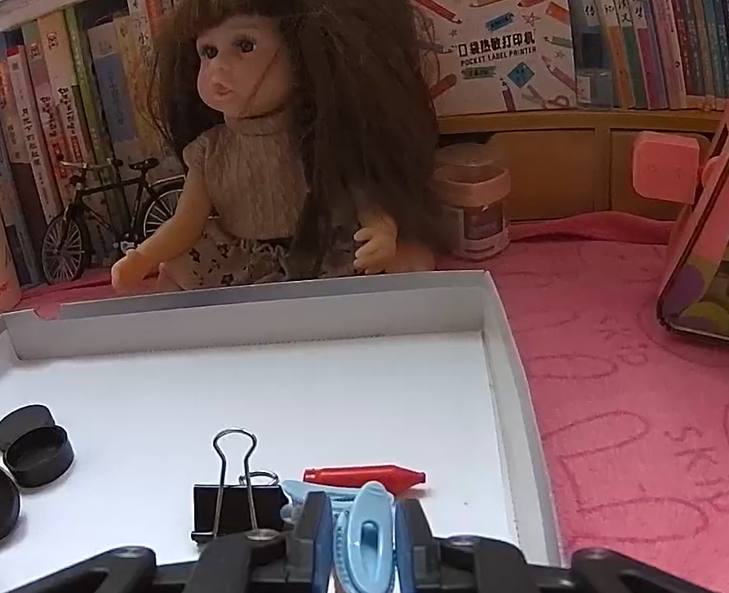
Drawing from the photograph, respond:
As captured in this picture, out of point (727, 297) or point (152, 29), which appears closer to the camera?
point (727, 297)

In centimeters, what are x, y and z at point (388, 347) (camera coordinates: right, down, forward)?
(1.2, 2.6, 30.8)

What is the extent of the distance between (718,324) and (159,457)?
278mm

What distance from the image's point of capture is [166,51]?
360mm

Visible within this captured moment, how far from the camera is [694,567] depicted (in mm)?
165

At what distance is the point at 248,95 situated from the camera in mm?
341

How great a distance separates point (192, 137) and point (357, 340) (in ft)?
0.624

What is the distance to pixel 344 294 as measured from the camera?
0.316m

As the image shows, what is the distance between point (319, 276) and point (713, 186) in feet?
0.765

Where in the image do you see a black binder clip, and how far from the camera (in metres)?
(239, 509), 0.201 metres

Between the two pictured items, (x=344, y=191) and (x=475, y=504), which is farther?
(x=344, y=191)

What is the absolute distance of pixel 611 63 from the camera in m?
0.415

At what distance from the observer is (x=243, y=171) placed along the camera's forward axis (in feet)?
1.226

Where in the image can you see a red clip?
[366, 476]

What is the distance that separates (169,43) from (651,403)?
34.7 cm

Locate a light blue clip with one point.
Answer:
(367, 555)

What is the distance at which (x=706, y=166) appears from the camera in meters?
0.287

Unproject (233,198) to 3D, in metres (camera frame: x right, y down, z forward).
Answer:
(-0.084, -0.064, 0.384)

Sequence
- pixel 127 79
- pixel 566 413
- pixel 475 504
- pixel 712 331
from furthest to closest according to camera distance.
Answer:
pixel 127 79 → pixel 712 331 → pixel 566 413 → pixel 475 504

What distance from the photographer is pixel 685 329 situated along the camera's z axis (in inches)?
11.22
